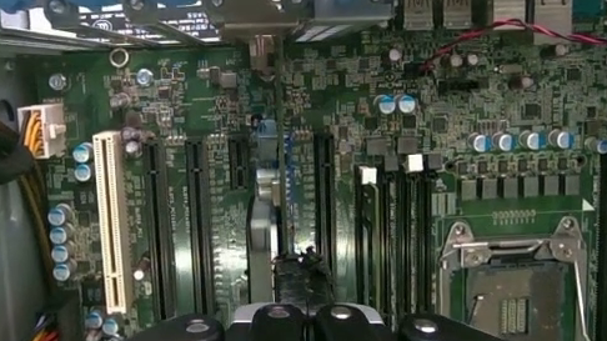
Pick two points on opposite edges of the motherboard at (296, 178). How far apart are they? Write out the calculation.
Real size ≈ 27.7 cm
Edges: (48, 178), (606, 178)
Apparent size = 606 − 48 = 558 px
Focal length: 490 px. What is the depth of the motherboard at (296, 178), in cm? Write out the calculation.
Distance = focal length × real size ÷ apparent size = 490 × 27.7 ÷ 558 = 24.3 cm
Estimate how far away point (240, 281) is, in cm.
24.5
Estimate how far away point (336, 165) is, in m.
0.241
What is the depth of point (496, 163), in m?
0.243
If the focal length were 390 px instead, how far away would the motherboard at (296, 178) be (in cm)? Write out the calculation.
Distance = focal length × real size ÷ apparent size = 390 × 27.7 ÷ 558 = 19.4 cm
